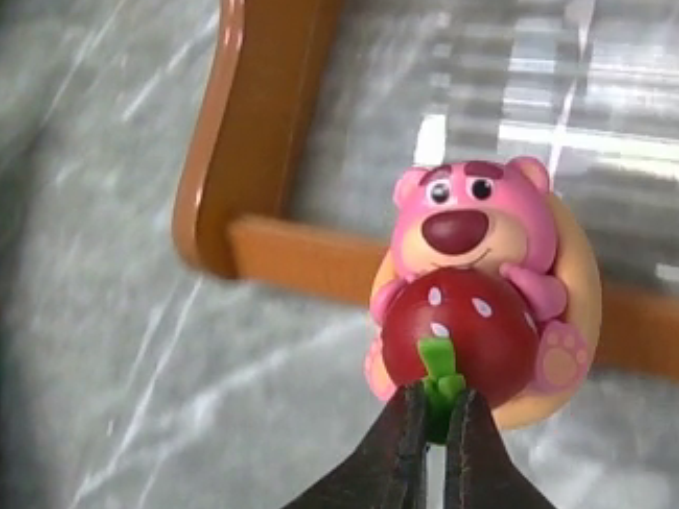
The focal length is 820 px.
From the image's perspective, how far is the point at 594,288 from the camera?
17.0cm

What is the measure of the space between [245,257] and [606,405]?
0.405ft

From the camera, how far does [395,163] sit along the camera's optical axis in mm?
277

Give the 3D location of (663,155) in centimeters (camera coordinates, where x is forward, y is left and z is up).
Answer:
(22.5, -9.2, 2.9)

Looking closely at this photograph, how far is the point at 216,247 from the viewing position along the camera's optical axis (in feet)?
0.89

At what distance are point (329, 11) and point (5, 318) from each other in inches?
7.72

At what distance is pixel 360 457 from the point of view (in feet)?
0.35

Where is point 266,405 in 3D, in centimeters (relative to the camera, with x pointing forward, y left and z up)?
(28.7, 2.5, -5.2)

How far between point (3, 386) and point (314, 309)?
6.39 inches

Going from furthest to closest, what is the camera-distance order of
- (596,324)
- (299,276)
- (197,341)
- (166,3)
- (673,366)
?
(166,3)
(197,341)
(299,276)
(673,366)
(596,324)

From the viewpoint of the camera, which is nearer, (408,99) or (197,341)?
(408,99)

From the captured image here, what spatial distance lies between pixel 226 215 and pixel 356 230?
4.2 cm

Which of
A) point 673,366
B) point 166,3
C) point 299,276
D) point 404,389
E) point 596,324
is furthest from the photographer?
point 166,3

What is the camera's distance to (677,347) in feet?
0.62

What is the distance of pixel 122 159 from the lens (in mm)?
355

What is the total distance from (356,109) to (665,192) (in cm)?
11.4

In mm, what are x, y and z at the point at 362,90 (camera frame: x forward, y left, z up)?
(291, -9, 57)

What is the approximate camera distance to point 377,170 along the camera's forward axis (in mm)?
281

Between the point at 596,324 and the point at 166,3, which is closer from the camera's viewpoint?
the point at 596,324

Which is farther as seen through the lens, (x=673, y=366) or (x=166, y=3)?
(x=166, y=3)

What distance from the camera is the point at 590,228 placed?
23.3 centimetres

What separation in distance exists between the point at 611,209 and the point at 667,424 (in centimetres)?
6.4

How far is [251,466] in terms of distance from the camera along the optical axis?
0.29m
